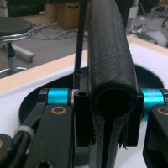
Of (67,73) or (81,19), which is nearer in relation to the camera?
(81,19)

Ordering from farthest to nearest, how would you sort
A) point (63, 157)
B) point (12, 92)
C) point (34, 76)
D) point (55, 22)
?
point (55, 22) > point (34, 76) > point (12, 92) > point (63, 157)

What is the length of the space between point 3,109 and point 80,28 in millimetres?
188

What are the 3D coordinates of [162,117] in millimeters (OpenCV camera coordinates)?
(31, 13, 72)

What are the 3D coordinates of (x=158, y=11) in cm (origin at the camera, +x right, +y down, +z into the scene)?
(163.1, -159.5, 395.1)

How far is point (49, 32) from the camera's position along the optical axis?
2523 mm

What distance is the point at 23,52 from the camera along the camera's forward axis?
5.920 feet

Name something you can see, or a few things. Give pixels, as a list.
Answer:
- tray (33, 101)
- wallet (110, 56)

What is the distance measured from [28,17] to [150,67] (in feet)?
8.00

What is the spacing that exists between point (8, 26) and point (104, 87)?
1081mm

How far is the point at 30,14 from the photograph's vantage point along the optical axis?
2.56 metres

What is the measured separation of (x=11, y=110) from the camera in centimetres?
30.9

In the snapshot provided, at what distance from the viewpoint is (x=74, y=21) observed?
253.7 centimetres

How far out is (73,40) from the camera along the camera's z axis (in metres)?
2.33

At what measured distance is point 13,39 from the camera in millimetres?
967

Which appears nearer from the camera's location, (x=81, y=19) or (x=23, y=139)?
(x=23, y=139)

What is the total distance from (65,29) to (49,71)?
7.609ft

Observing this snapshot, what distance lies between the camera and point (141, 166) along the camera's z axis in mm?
243
